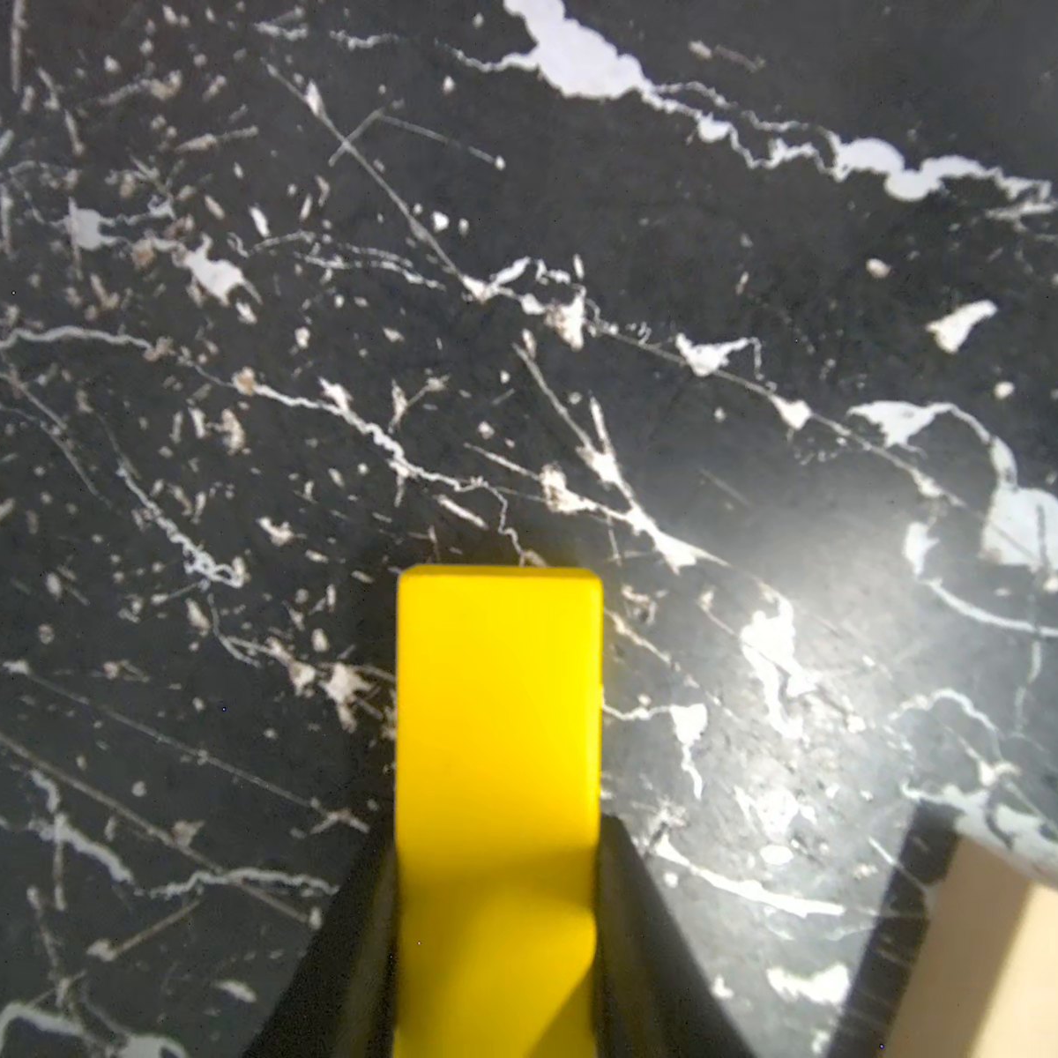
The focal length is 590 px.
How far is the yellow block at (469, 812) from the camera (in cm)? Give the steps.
Actual size ≈ 2.8 cm
Edges: (396, 811), (599, 814)
Size in pixels = sqrt((599 - 396)^2 + (814 - 811)^2) = 203 px
Depth = focal length * actual size / size in pixels = 590 * 2.8 / 203 = 8.1 cm
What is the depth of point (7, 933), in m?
0.097
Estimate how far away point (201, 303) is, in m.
0.096
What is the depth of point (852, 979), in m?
0.101
